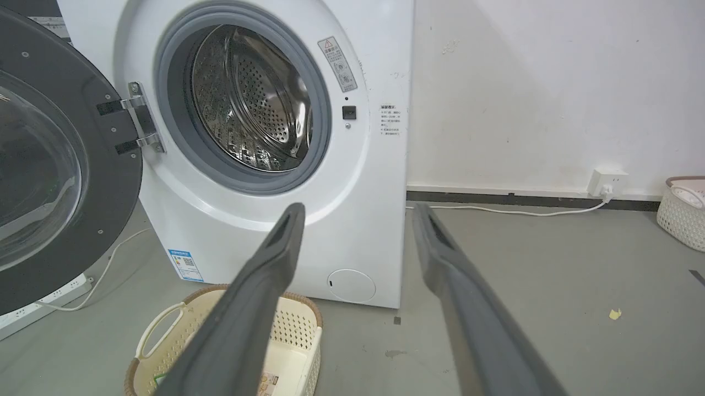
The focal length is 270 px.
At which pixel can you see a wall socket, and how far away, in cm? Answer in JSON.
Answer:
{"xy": [606, 179], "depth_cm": 86.7}

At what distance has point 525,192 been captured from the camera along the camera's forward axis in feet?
3.184

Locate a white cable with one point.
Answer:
(523,212)

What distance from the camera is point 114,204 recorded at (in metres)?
0.499

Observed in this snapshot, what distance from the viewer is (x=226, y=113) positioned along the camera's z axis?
67.8 centimetres

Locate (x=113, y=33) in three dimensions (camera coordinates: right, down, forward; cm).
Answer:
(-40.3, -27.6, 44.0)

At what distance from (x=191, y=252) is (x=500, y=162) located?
1001 millimetres

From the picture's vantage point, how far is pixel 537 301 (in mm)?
655

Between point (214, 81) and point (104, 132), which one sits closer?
point (104, 132)

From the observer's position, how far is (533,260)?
0.773 meters

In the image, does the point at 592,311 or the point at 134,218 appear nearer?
the point at 592,311

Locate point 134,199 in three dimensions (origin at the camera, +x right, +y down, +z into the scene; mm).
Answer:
(-429, 7, 527)

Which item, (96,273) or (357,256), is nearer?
(357,256)

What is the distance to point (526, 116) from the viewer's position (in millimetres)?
854

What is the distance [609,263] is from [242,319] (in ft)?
3.360

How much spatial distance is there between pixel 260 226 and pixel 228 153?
0.622ft

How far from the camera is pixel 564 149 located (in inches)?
34.66

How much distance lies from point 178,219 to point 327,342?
1.464 feet

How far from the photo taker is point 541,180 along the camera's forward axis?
94.6 cm
